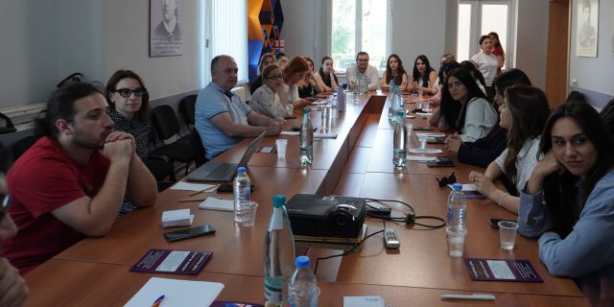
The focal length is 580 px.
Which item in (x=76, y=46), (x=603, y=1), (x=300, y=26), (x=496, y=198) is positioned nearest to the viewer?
(x=496, y=198)

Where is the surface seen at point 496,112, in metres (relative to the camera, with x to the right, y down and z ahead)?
(1.39, -0.30, 4.28)

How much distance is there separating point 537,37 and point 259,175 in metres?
9.69

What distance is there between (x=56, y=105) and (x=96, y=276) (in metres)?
0.85

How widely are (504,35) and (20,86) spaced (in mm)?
10054

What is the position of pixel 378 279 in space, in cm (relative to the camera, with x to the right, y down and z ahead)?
(22, 38, 175)

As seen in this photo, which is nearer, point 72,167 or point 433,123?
point 72,167

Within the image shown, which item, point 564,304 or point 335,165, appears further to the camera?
point 335,165

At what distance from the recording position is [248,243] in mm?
2039

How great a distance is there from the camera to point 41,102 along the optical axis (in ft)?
14.2

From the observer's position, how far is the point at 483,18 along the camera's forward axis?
463 inches

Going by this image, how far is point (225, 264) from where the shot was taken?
6.06 feet

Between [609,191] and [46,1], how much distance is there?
405 cm

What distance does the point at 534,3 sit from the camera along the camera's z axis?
36.3 feet

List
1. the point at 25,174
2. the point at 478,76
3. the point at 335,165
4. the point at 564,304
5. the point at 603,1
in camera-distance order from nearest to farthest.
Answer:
the point at 564,304
the point at 25,174
the point at 335,165
the point at 478,76
the point at 603,1

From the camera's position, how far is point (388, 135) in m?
4.68

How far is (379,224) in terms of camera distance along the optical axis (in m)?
2.29

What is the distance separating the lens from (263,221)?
7.52ft

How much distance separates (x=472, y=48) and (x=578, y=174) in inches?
405

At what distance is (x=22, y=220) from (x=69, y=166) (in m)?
0.25

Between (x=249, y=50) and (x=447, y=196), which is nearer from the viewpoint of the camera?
(x=447, y=196)

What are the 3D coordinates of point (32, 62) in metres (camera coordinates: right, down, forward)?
(-1.99, -0.65, 4.20)

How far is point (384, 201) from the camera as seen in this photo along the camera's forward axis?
261 centimetres
